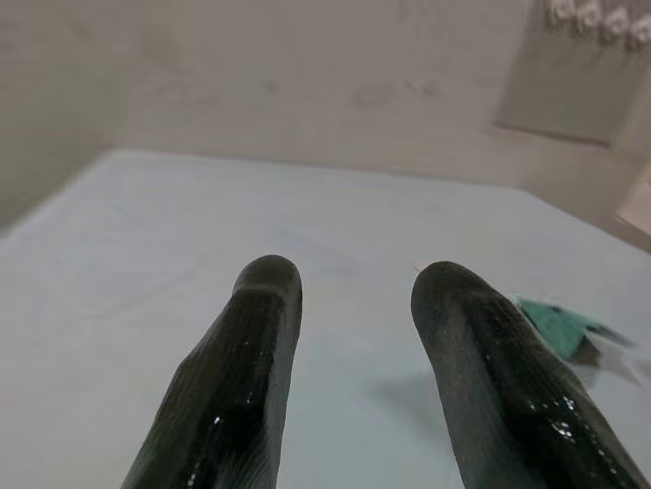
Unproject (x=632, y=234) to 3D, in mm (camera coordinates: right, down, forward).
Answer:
(798, -21, 1076)

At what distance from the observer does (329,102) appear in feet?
2.636

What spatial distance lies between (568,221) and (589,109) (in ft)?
1.034

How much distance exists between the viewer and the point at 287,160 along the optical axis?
0.824 meters

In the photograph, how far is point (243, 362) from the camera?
0.061 m

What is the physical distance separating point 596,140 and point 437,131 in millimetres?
382

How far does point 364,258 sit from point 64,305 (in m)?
0.252

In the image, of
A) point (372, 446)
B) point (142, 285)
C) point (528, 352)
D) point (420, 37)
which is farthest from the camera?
point (420, 37)

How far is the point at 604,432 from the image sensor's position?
0.058 m

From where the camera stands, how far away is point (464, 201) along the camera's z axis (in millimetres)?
755

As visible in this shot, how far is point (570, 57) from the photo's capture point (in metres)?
0.836

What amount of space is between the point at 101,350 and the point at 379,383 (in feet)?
0.538

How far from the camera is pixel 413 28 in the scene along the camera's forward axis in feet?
2.583

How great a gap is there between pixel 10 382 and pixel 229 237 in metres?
0.224

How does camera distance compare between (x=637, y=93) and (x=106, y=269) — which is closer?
(x=106, y=269)

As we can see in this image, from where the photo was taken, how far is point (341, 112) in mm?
809

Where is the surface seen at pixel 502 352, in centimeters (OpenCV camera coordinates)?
(2.7, 1.7, 6.4)

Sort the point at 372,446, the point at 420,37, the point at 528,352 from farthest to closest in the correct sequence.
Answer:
the point at 420,37
the point at 372,446
the point at 528,352

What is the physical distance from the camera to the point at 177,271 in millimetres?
331

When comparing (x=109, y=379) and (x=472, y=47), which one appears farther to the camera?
(x=472, y=47)

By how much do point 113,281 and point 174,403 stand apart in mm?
279

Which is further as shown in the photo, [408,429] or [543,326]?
[543,326]

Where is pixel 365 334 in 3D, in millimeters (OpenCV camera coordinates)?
(26, 64, 290)
